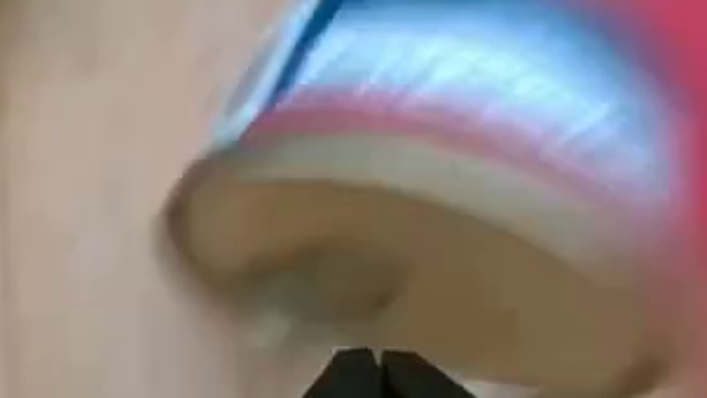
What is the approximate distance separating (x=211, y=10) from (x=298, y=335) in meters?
0.097

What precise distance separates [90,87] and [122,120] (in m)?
0.014

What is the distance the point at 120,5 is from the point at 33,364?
0.339ft

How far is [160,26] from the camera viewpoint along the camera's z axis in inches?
8.18

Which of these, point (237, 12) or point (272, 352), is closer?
point (272, 352)

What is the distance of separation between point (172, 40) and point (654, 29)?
0.132 meters

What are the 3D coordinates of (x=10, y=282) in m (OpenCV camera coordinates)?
(-0.081, 0.020, 0.171)

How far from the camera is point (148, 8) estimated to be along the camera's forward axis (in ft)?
0.690

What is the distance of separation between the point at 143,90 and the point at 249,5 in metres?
0.039

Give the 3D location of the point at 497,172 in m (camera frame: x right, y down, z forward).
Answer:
(0.020, -0.004, 0.110)

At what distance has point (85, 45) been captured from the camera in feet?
0.668

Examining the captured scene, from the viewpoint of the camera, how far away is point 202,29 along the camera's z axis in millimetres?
208

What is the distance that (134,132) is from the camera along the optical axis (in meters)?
0.192

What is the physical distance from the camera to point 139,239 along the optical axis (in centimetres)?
17.8

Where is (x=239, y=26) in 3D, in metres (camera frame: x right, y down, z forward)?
(-0.032, -0.047, 0.209)

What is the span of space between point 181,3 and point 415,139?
0.125 m

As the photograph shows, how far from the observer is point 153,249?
0.177 metres

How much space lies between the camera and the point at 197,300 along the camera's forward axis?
17.2 cm

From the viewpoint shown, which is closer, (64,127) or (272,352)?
(272,352)

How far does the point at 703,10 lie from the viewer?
21.8 cm
